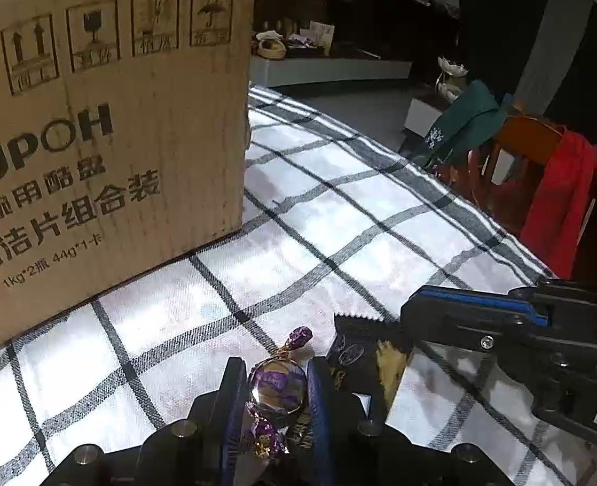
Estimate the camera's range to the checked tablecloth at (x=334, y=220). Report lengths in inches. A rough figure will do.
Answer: 9 in
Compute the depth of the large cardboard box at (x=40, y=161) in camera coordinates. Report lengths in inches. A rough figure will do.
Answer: 3 in
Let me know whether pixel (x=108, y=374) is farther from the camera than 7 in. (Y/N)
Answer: N
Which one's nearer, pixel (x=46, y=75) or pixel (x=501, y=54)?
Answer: pixel (x=46, y=75)
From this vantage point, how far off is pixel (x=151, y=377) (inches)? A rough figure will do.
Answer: 5 in
